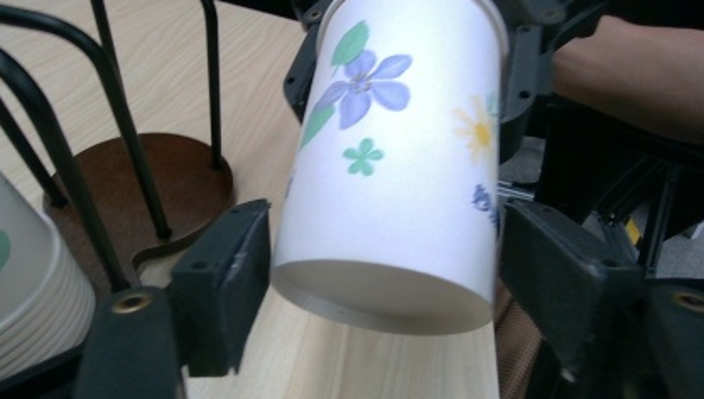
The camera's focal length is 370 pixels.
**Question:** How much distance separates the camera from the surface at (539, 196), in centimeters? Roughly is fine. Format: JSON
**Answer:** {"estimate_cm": 44}

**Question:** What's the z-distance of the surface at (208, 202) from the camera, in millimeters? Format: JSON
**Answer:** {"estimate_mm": 232}

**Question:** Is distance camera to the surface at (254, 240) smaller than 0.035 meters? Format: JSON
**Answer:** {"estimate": false}

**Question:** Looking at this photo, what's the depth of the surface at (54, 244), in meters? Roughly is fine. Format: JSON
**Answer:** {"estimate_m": 0.14}

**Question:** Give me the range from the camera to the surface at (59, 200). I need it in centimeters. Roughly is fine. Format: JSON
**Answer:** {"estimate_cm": 21}

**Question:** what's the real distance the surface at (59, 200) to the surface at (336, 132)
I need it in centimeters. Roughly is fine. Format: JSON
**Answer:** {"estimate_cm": 20}

